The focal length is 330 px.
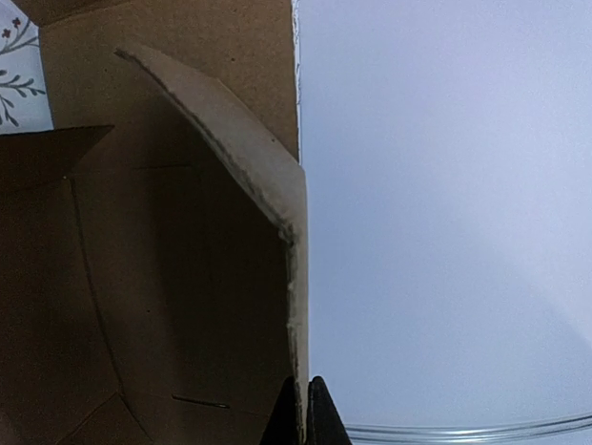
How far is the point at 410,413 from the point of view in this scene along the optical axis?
580 mm

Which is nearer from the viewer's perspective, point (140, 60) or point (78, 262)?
point (140, 60)

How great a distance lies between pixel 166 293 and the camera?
12.1 centimetres

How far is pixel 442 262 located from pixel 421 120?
0.767 ft

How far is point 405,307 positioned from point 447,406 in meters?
0.270

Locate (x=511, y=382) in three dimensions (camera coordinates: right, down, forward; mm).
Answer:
(444, 331, 514)

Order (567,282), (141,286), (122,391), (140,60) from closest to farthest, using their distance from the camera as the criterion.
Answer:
(140,60), (141,286), (122,391), (567,282)

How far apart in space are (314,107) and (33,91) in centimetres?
45.4

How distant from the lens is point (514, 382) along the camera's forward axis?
0.513 meters

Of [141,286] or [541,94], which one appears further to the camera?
[541,94]

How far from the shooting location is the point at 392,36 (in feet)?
1.472

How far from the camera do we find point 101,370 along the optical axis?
0.135 m

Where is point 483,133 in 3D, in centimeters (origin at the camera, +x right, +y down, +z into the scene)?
(29.9, -14.2, 44.7)

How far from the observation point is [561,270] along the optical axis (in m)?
0.452

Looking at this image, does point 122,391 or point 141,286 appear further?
point 122,391

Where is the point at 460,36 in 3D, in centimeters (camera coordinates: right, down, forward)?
(26.6, -30.0, 42.1)

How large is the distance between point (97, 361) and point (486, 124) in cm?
55.8

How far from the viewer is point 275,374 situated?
0.121 metres

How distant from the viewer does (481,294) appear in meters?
0.498

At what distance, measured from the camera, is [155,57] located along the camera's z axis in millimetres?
85

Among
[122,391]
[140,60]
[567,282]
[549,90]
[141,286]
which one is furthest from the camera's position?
[567,282]

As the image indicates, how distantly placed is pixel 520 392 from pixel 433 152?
0.541 meters

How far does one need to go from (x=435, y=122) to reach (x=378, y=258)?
0.787ft
